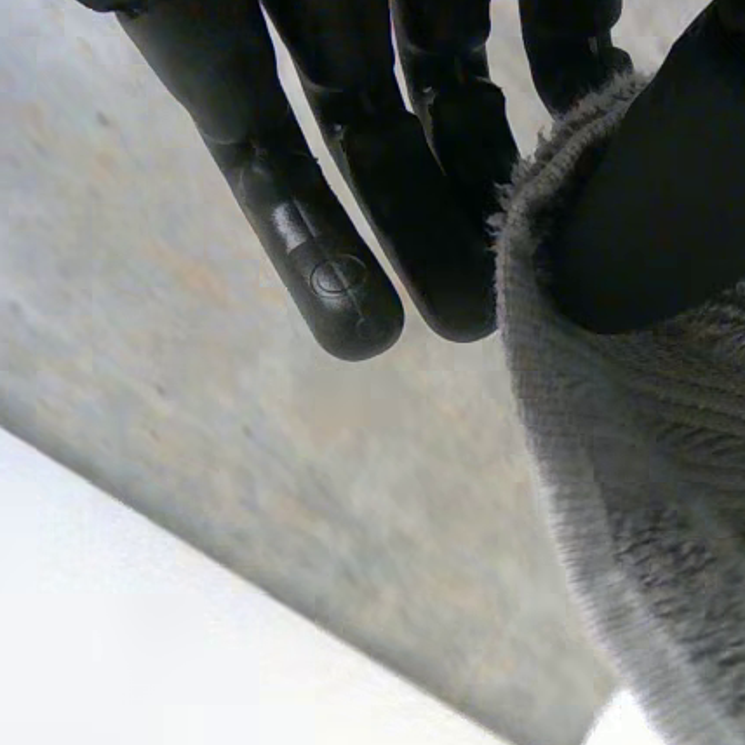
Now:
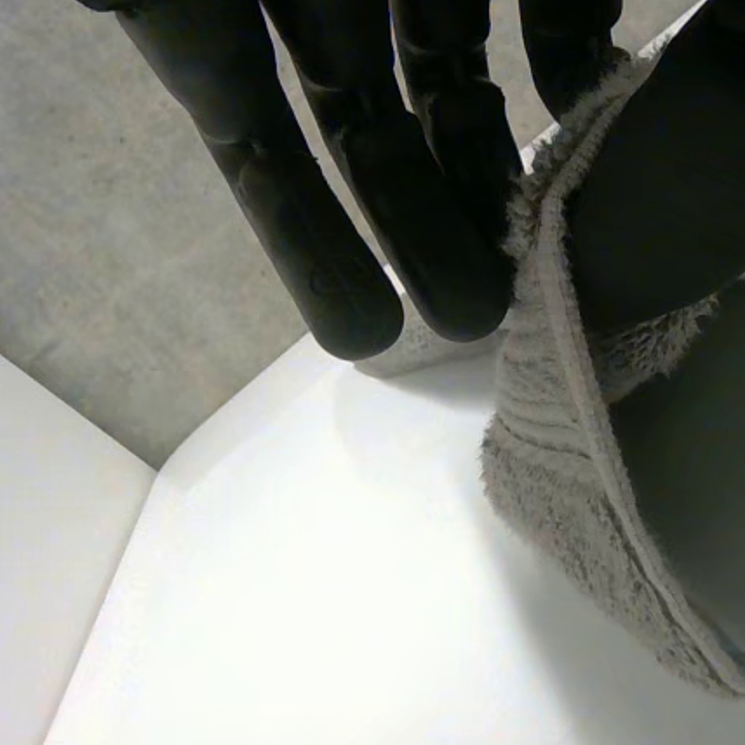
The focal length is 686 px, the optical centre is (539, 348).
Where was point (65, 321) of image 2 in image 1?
[478, 660]
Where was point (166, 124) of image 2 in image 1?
[528, 486]
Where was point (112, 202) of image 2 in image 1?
[499, 557]
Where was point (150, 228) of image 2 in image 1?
[529, 570]
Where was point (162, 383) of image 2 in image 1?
[557, 695]
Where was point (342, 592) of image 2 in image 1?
out of view
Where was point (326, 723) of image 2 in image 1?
out of view
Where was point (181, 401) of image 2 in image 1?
[574, 707]
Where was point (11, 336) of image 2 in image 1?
[443, 682]
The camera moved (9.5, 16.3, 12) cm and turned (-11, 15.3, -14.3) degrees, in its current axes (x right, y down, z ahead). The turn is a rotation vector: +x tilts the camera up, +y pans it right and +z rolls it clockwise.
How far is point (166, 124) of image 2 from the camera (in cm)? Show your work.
Match in image 1: (528, 486)
Lens distortion: small
Without the rotation = (528, 486) rotated by (11, -15.3, 14.3) degrees = (324, 326)
Shift in y = 326 - 124 = 202 px
Pixels from centre = 326 - 348 = -22 px
Depth = (focal length · move down - pixels from centre · move ahead) / shift = (686 · 16.3 - (-22) · 12) / 202 = (11181.8 - (-264)) / 202 = 11445.8 / 202 = 56.7 cm
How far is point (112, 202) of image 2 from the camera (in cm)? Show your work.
Match in image 1: (499, 557)
Lens distortion: small
Without the rotation = (499, 557) rotated by (11, -15.3, 14.3) degrees = (278, 388)
Shift in y = 388 - 202 = 186 px
Pixels from centre = 388 - 348 = 40 px
Depth = (focal length · move down - pixels from centre · move ahead) / shift = (686 · 16.3 - 40 · 12) / 186 = (11181.8 - 480) / 186 = 10701.8 / 186 = 57.5 cm
